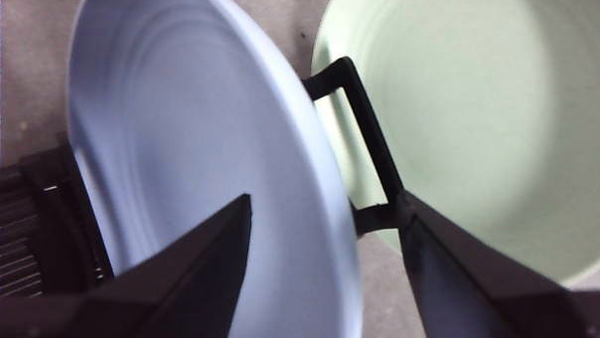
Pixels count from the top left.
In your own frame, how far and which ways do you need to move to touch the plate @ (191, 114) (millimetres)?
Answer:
left 59, up 2 and forward 72
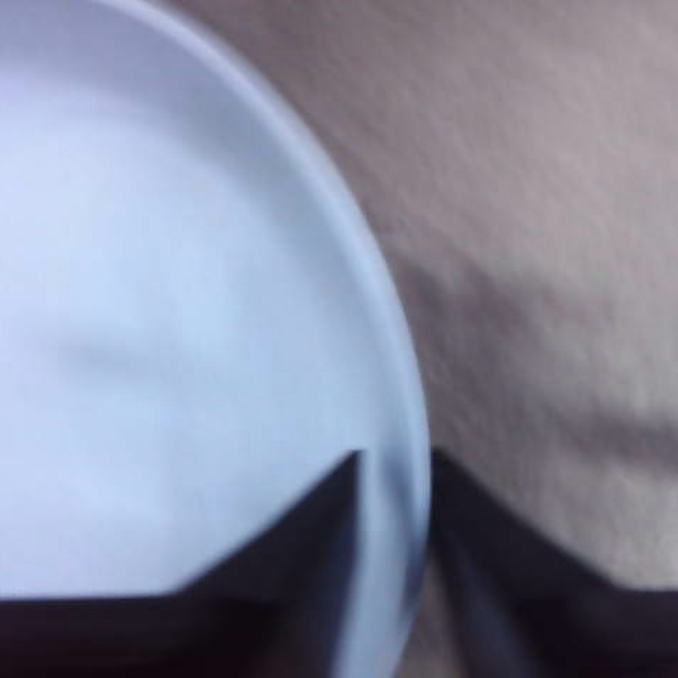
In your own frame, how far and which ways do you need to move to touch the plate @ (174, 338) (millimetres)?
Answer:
left 55, up 16 and forward 36
